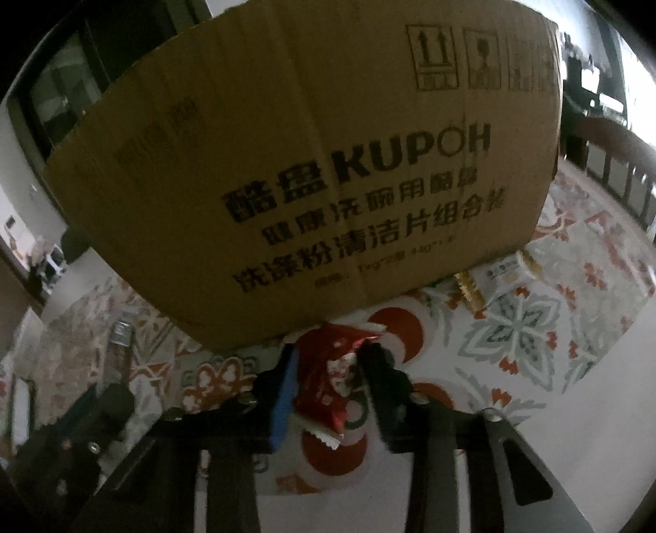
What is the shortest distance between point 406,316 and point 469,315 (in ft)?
0.12

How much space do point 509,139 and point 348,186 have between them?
0.07 meters

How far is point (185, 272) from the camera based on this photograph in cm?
9.2

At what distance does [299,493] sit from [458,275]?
148 mm

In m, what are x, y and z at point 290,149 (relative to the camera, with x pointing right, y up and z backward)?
(-0.012, 0.039, -0.067)

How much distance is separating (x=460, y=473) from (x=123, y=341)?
299 mm

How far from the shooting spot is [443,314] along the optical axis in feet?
0.43

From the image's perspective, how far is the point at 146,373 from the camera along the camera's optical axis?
0.16m

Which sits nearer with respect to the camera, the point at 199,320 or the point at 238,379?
the point at 199,320

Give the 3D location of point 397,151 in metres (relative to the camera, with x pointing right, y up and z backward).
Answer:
(0.022, 0.043, -0.074)

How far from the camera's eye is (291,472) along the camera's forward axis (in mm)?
98

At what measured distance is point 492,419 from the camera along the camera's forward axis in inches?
2.38

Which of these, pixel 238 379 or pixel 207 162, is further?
pixel 238 379

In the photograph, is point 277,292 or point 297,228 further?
point 277,292

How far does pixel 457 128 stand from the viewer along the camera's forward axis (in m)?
0.07

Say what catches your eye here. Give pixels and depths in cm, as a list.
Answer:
- crumpled red snack packet [323,389]: 10.7 cm

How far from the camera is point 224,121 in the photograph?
5.5 centimetres

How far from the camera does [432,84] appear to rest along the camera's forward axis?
56mm
